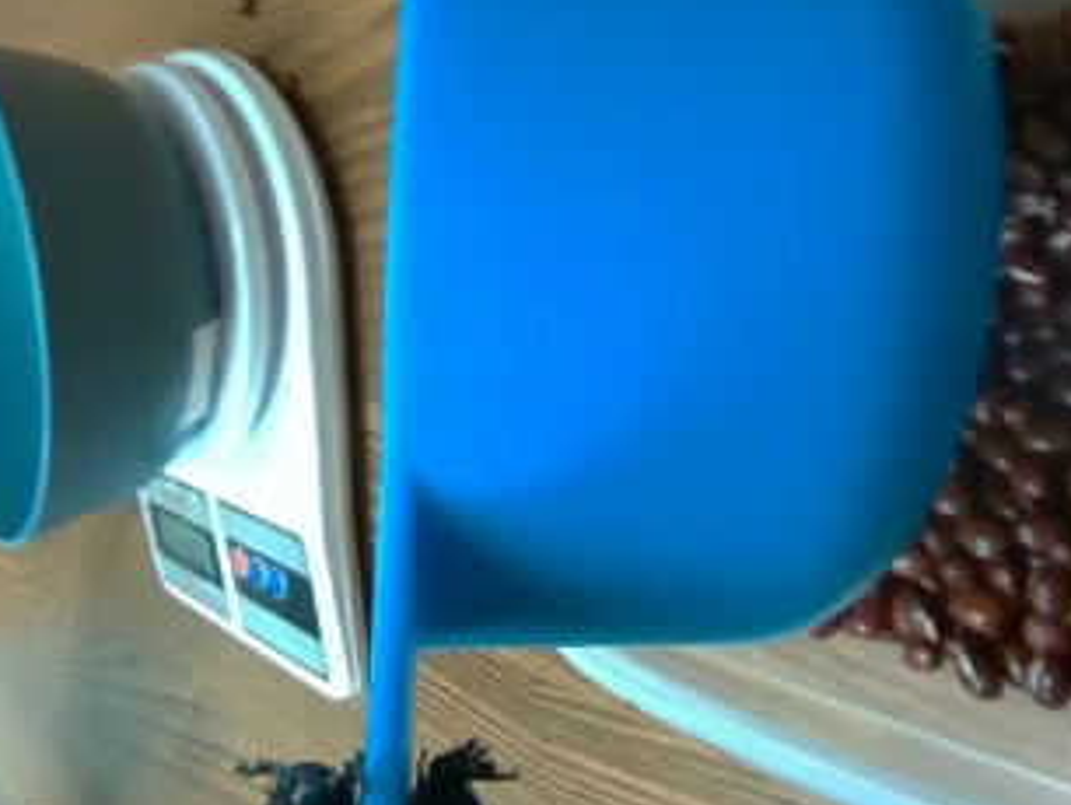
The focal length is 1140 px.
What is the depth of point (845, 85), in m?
0.096
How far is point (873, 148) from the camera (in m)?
0.096
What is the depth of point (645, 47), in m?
0.096
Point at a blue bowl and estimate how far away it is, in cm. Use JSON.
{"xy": [61, 295], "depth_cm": 30.5}
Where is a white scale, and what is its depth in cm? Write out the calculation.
Pixel: (250, 502)
Edge pixels: (215, 55), (259, 652)
Apparent size = √((259 − 215)² + (652 − 55)²) = 599 px
True size ≈ 21.7 cm
Distance = focal length × true size ÷ apparent size = 1140 × 21.7 ÷ 599 = 41.3 cm
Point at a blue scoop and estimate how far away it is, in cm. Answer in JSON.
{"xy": [701, 183], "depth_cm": 9.5}
